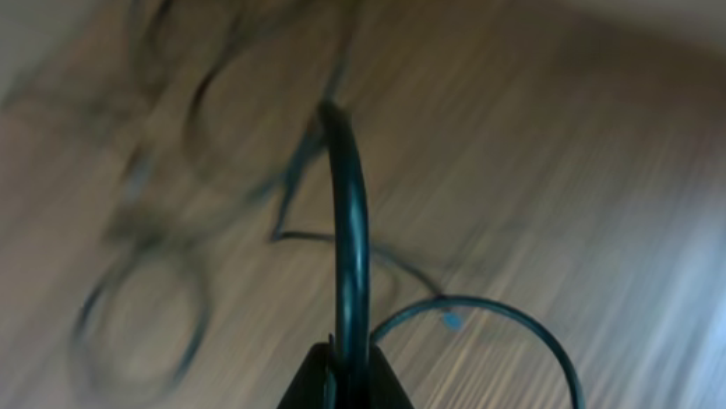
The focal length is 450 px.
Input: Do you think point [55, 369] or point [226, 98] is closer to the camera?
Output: point [55, 369]
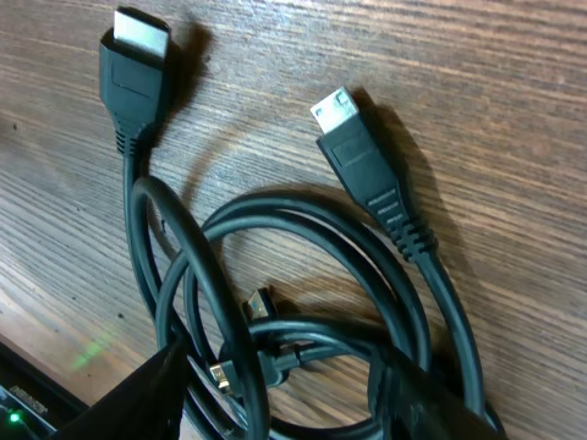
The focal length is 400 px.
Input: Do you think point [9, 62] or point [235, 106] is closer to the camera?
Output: point [235, 106]
